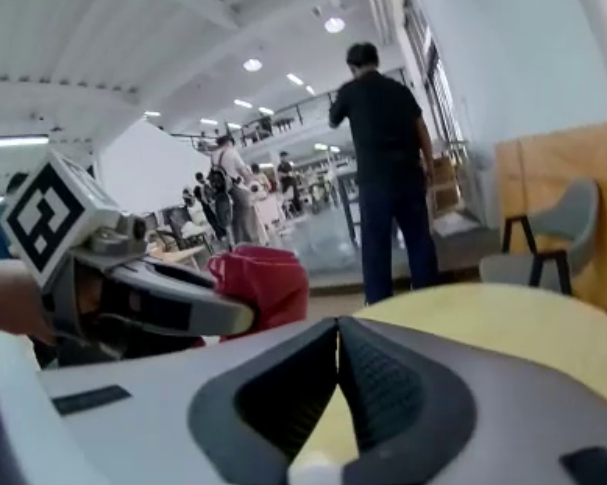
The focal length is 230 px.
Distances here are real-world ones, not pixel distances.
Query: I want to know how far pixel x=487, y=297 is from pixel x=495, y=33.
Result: 1.641 metres
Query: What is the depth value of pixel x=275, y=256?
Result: 0.180 metres
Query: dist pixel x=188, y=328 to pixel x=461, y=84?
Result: 2.781 metres
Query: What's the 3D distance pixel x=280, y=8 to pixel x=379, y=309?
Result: 2.456 metres
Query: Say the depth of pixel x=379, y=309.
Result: 0.516 metres
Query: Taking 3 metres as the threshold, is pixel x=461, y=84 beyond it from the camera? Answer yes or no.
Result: no
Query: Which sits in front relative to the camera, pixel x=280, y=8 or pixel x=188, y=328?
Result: pixel x=188, y=328
